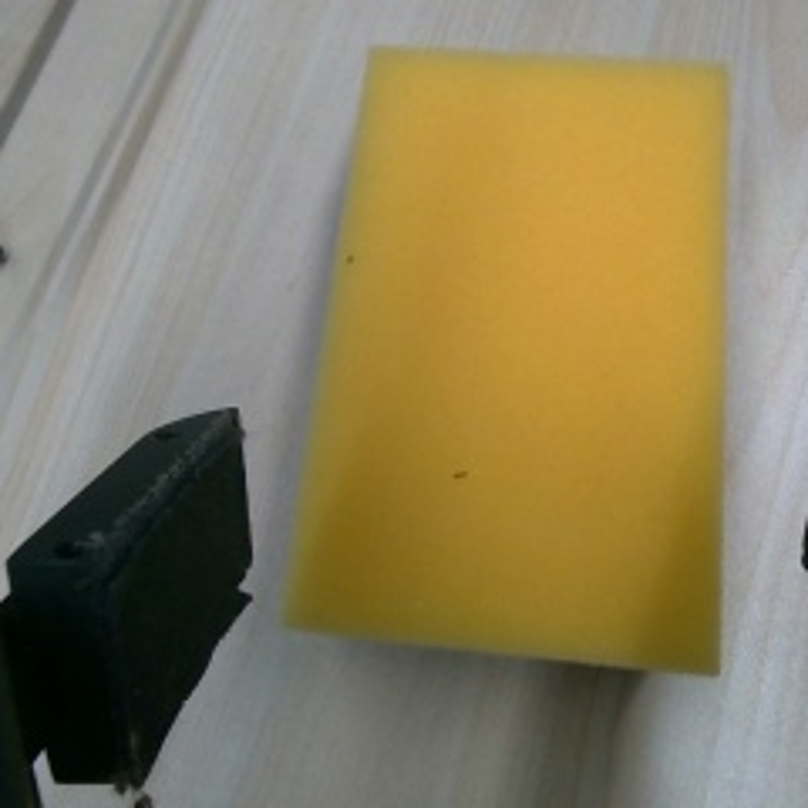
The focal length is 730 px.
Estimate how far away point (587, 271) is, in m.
0.127
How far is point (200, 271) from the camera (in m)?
0.168
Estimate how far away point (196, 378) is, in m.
0.162
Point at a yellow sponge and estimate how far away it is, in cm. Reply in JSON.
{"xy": [510, 513], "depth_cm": 11.7}
